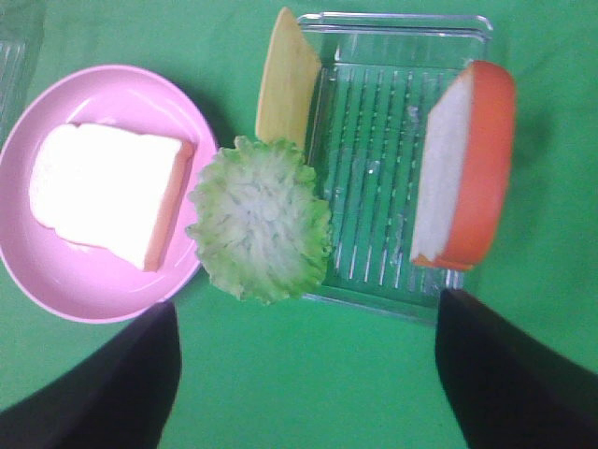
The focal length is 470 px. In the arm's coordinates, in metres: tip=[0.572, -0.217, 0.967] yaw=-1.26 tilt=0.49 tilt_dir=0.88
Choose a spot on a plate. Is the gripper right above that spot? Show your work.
Plate: pixel (79, 282)
Spot straight below the gripper: (378, 265)
Error right in the picture ≈ -0.247 m
Error up in the picture ≈ -0.020 m
Picture right, in the arm's axes = (cos(yaw), sin(yaw)) = (cos(-1.26), sin(-1.26)) = (0.306, -0.952)
Picture up, in the arm's axes = (-sin(yaw), cos(yaw)) = (0.952, 0.306)
Move = error right × picture right + error up × picture up = -0.247 × (0.306, -0.952) + (-0.020) × (0.952, 0.306) = (-0.095, 0.229) m
New position = tip + move = (0.572, -0.217) + (-0.095, 0.229) = (0.477, 0.012) m
Length of the move = √((-0.095)² + 0.229²) = 0.248 m
Lined up (within 0.02 m)? 0.248 ≥ 0.02, so no
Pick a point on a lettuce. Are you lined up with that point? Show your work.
Lettuce: pixel (260, 231)
Spot straight below the gripper: (378, 265)
Error right in the picture ≈ -0.073 m
Error up in the picture ≈ 0.024 m
Picture right, in the arm's axes = (cos(yaw), sin(yaw)) = (cos(-1.26), sin(-1.26)) = (0.306, -0.952)
Picture up, in the arm's axes = (-sin(yaw), cos(yaw)) = (0.952, 0.306)
Move = error right × picture right + error up × picture up = -0.073 × (0.306, -0.952) + 0.024 × (0.952, 0.306) = (0.001, 0.077) m
New position = tip + move = (0.572, -0.217) + (0.001, 0.077) = (0.573, -0.140) m
Length of the move = √(0.001² + 0.077²) = 0.077 m
Lined up (within 0.02 m)? 0.077 ≥ 0.02, so no
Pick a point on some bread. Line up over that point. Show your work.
Bread: pixel (106, 182)
Spot straight below the gripper: (378, 265)
Error right in the picture ≈ -0.217 m
Error up in the picture ≈ 0.062 m
Picture right, in the arm's axes = (cos(yaw), sin(yaw)) = (cos(-1.26), sin(-1.26)) = (0.306, -0.952)
Picture up, in the arm's axes = (-sin(yaw), cos(yaw)) = (0.952, 0.306)
Move = error right × picture right + error up × picture up = -0.217 × (0.306, -0.952) + 0.062 × (0.952, 0.306) = (-0.007, 0.226) m
New position = tip + move = (0.572, -0.217) + (-0.007, 0.226) = (0.565, 0.009) m
Length of the move = √((-0.007)² + 0.226²) = 0.226 m
Lined up before moving (within 0.02 m)? 0.226 ≥ 0.02, so no
